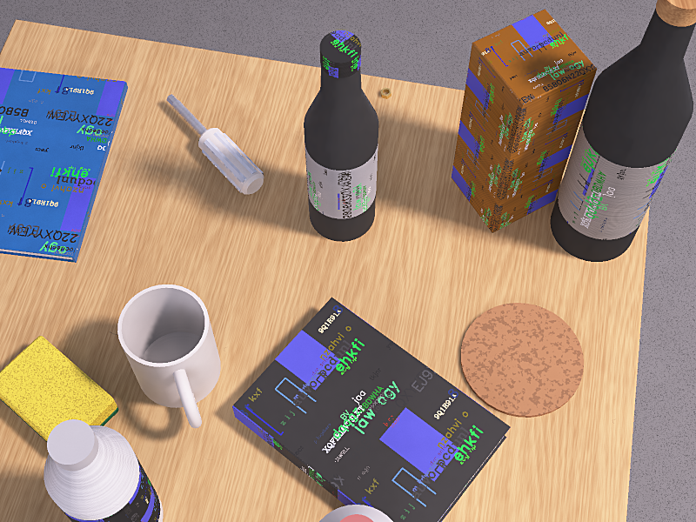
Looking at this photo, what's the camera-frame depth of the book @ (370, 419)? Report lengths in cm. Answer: The camera is 84.2 centimetres from the book @ (370, 419).
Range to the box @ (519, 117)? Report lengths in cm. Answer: I'd estimate 80.0 centimetres.
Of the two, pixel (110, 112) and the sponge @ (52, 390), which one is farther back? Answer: Pixel (110, 112) is the farther one.
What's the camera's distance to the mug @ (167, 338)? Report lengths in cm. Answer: I'd estimate 89.9 centimetres.
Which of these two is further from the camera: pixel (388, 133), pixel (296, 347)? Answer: Pixel (388, 133) is more distant.
